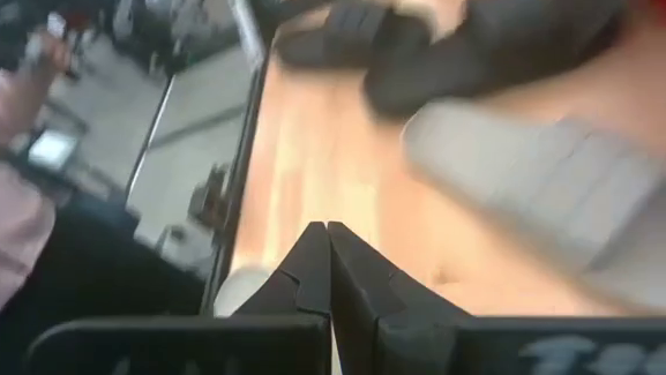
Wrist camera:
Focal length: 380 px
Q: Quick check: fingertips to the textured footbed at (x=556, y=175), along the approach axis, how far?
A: Looks like 173 mm.
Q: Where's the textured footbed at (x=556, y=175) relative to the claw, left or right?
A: My answer: right.
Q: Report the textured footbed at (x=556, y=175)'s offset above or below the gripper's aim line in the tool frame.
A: Shift 43 mm down.
